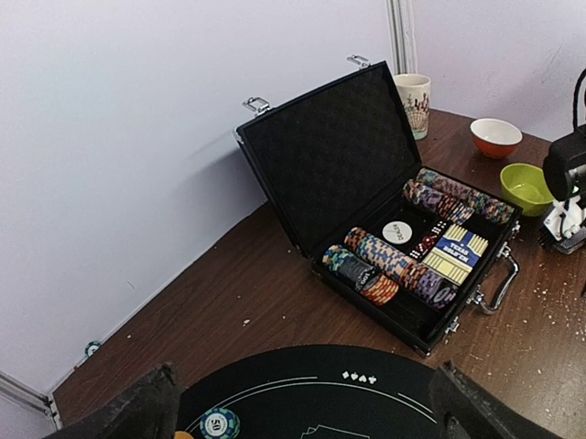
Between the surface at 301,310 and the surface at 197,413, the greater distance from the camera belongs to the surface at 301,310.
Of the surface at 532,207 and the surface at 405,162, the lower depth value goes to the surface at 532,207.
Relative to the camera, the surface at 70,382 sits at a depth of 38.0 centimetres.
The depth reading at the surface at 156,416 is 7.7 centimetres.
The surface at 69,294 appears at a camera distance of 38.7 centimetres.
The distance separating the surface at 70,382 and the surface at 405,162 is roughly 71.9 centimetres.
